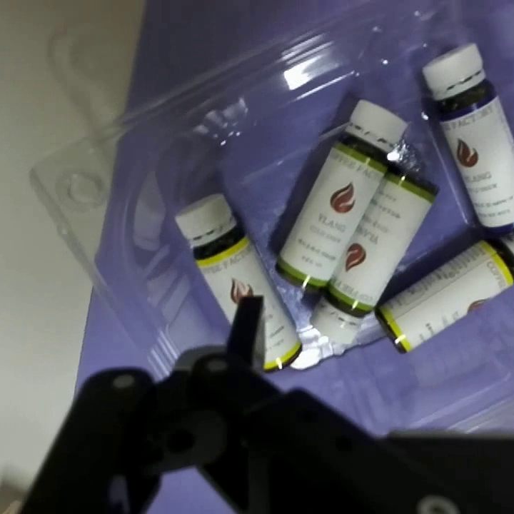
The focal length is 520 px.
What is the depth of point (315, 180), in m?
0.227
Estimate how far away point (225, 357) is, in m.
0.117
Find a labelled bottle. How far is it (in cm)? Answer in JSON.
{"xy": [470, 109], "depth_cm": 20.6}
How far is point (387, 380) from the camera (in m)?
0.263
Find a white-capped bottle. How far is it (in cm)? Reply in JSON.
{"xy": [229, 263], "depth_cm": 21.1}
